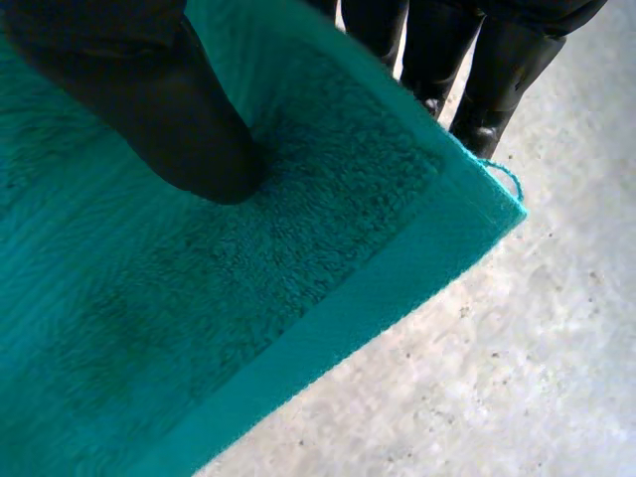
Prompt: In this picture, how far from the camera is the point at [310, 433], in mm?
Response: 564 millimeters from the camera.

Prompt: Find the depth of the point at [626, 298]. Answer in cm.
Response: It's 74.7 centimeters away.

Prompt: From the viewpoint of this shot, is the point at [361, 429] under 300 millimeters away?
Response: nope

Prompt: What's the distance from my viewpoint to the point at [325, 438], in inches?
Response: The point at [325, 438] sits about 22.4 inches away.

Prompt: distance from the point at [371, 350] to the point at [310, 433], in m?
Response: It's about 0.149 meters.

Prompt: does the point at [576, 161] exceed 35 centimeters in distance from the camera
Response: yep

